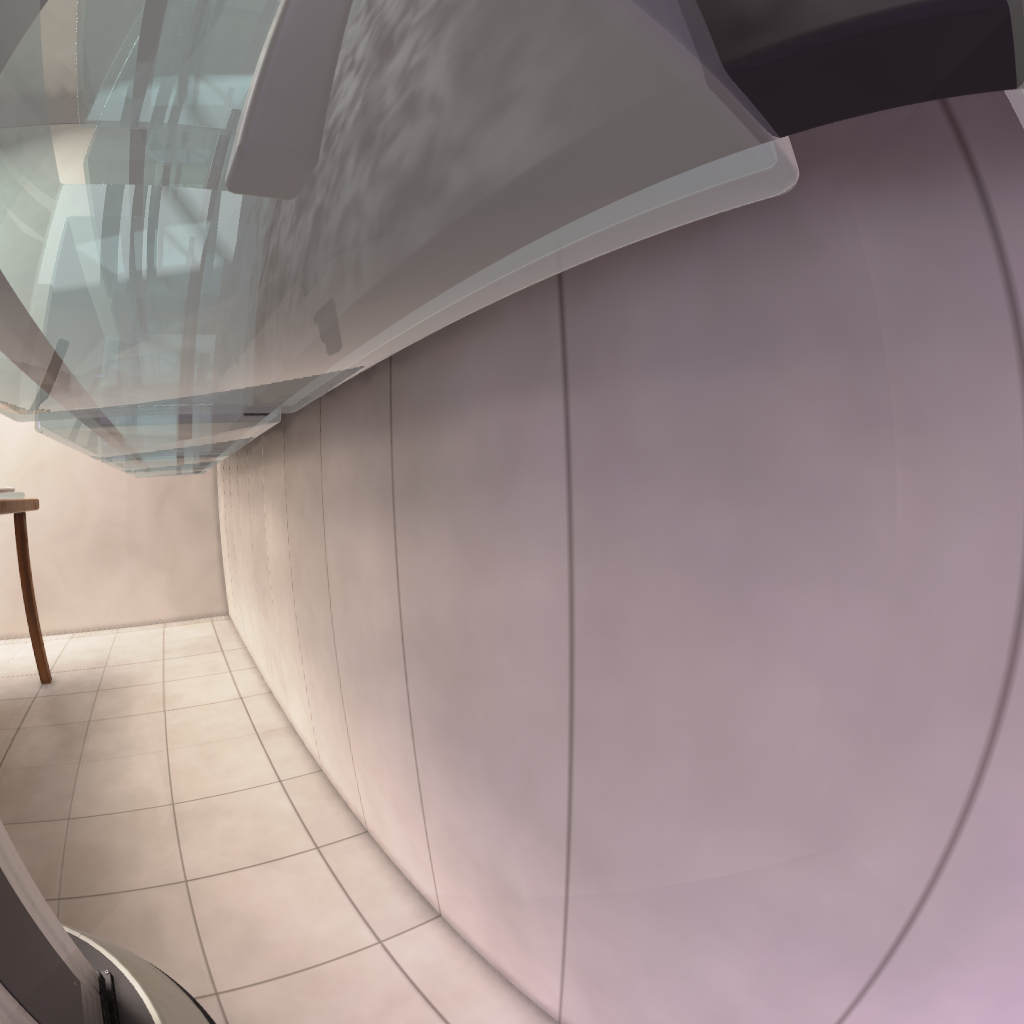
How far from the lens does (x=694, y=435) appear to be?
10.94 inches

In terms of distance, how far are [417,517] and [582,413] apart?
0.881ft

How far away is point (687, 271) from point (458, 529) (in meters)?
0.319

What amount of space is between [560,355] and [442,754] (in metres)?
0.481

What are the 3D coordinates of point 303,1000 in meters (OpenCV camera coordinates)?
(-0.310, 0.726, 0.419)

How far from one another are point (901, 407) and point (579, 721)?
318 mm

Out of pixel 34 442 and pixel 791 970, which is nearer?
pixel 791 970

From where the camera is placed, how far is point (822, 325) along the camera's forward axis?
0.681 feet

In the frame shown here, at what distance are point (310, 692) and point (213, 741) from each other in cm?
50.0

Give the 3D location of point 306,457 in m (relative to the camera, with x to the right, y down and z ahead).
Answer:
(-0.403, -0.107, 0.901)

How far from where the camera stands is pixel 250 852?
74.8 cm

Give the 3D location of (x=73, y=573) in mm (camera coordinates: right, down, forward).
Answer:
(-2455, 344, 1956)

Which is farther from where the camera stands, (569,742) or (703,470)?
(569,742)

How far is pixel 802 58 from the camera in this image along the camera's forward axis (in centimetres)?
7.0

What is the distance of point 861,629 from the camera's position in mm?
203

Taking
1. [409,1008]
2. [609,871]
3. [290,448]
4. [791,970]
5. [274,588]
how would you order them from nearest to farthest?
[791,970] < [609,871] < [409,1008] < [290,448] < [274,588]

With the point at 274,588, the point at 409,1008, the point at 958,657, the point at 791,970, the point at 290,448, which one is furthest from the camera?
the point at 274,588

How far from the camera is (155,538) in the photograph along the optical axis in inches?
90.10

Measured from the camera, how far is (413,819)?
662 millimetres

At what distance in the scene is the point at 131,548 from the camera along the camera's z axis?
2.193m

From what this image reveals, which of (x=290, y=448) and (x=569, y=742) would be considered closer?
(x=569, y=742)

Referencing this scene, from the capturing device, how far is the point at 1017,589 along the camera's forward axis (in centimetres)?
13.7

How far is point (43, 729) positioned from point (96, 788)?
0.510 m
